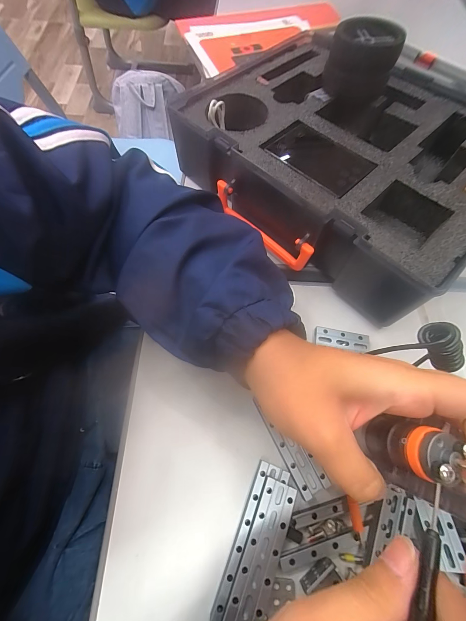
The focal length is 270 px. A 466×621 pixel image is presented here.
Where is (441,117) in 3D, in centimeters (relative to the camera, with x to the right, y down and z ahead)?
(20.6, -19.1, 26.7)

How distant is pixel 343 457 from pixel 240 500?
0.107 m

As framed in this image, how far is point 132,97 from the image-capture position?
2.831 feet

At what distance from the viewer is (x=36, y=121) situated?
18.8 cm

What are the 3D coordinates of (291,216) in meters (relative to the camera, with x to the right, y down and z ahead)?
(0.051, -0.084, 0.238)

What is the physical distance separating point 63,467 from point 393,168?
46.6 cm

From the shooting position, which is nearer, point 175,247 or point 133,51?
point 175,247

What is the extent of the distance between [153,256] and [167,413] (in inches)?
5.01

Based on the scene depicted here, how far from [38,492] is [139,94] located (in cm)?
105.1

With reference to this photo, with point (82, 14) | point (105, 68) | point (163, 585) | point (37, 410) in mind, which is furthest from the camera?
point (105, 68)

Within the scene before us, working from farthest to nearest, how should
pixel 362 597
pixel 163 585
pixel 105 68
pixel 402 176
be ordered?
1. pixel 105 68
2. pixel 402 176
3. pixel 163 585
4. pixel 362 597

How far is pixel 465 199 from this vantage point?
22.2 cm

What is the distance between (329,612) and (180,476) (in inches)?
5.01

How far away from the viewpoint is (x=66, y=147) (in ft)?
0.633

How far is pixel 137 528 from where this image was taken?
7.54 inches

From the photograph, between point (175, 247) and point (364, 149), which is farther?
point (364, 149)

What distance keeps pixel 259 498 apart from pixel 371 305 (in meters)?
0.183

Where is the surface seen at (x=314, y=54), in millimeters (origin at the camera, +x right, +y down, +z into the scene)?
(98, -308, 324)

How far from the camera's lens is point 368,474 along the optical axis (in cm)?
13.0

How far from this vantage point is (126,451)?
0.683 feet

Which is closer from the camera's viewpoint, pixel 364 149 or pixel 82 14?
pixel 364 149

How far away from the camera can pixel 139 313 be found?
19.9cm

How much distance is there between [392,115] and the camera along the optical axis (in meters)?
0.273
